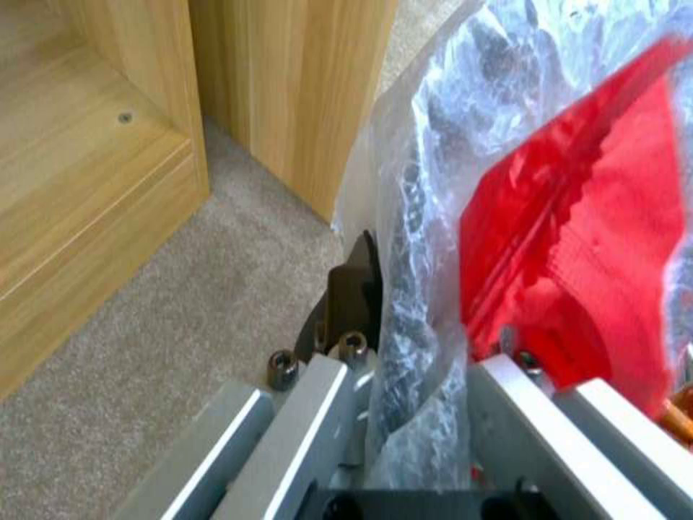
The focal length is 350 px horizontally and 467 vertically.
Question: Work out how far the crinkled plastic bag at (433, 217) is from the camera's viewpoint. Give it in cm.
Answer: That's 10.5 cm.

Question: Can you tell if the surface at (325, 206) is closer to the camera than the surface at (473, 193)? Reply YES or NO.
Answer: NO

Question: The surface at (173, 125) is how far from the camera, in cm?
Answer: Close to 41.2 cm.

